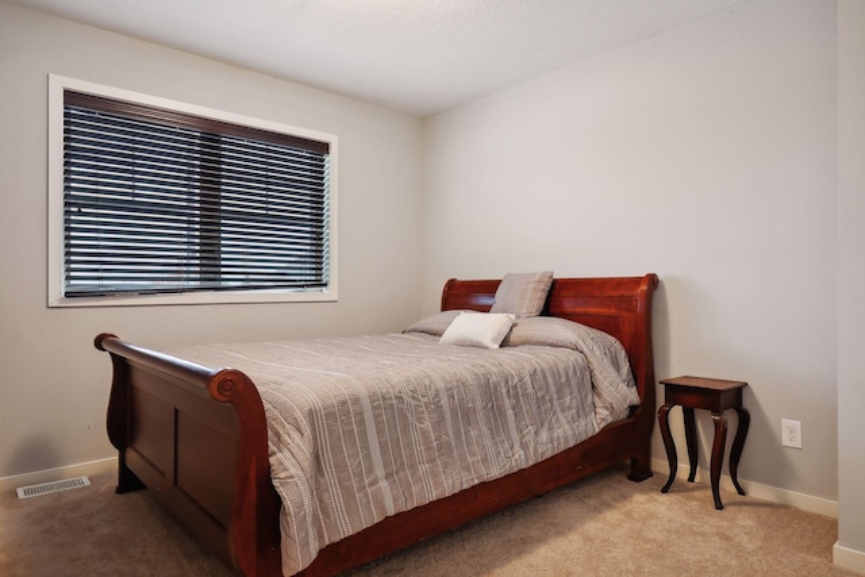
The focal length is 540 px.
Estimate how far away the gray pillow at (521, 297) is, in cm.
331.8
